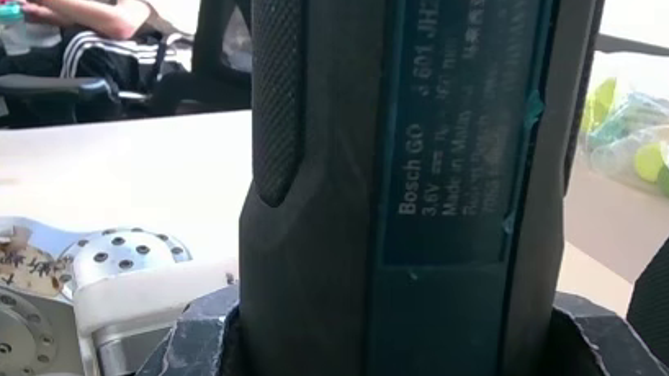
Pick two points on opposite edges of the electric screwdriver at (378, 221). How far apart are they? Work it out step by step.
Physical size: about 3.4 cm
Opposite edges: (243, 217), (561, 228)
Size in the image = sqrt((561 - 243)^2 + (228 - 217)^2) = 318 px
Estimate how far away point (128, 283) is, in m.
0.166
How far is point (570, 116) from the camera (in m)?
0.062
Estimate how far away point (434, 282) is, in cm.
6.3
